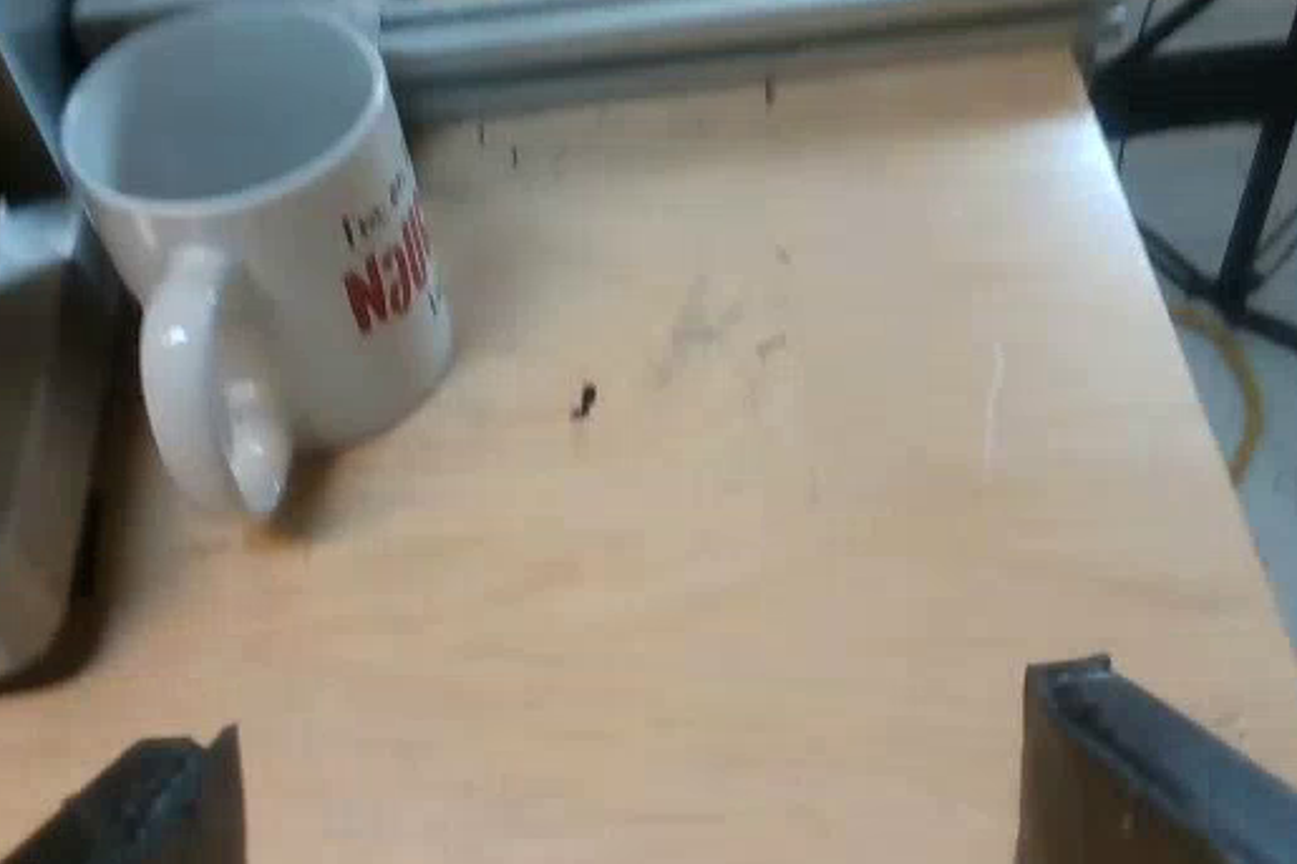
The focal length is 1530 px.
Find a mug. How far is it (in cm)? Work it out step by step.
Position in the image: (230, 139)
Endpoints: (192, 14), (332, 446)
Apparent size = √((332 - 192)² + (446 - 14)²) = 454 px
Actual size ≈ 11.9 cm
Depth = focal length · actual size / apparent size = 1530 · 11.9 / 454 = 40.1 cm
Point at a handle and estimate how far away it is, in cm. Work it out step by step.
Position in the image: (220, 416)
Endpoints: (179, 251), (240, 508)
Apparent size = √((240 - 179)² + (508 - 251)²) = 264 px
Actual size ≈ 6.4 cm
Depth = focal length · actual size / apparent size = 1530 · 6.4 / 264 = 37.1 cm
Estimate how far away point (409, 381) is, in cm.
42.7
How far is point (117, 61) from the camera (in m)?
0.40
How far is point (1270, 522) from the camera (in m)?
1.30
